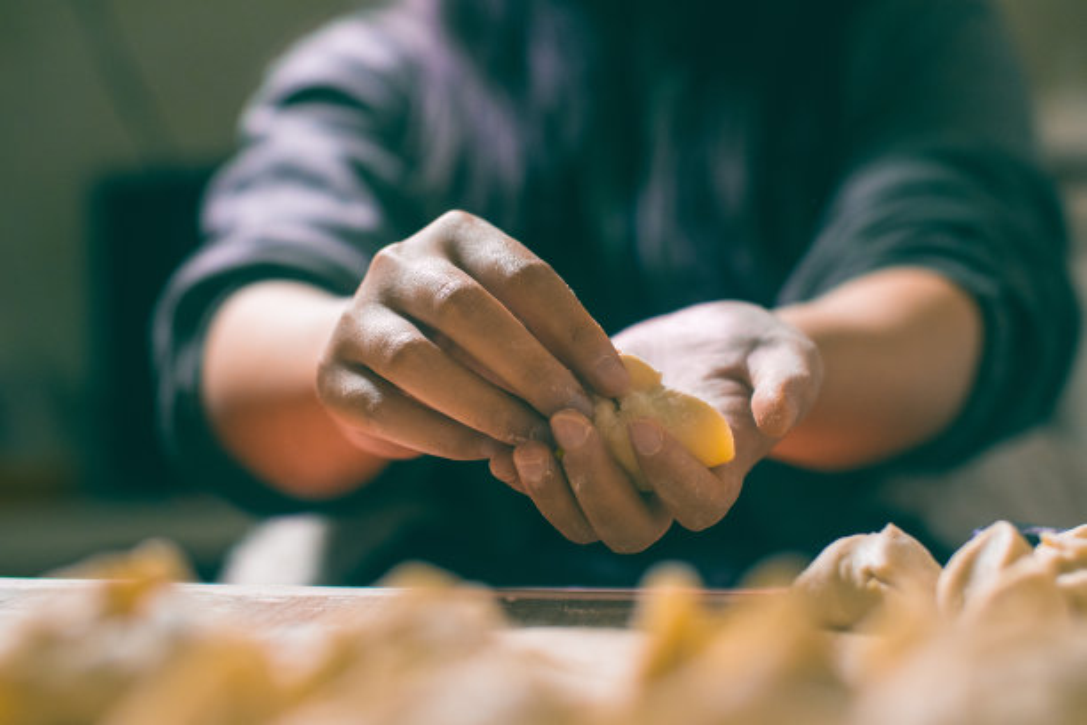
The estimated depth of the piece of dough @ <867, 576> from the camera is 20.6 in.
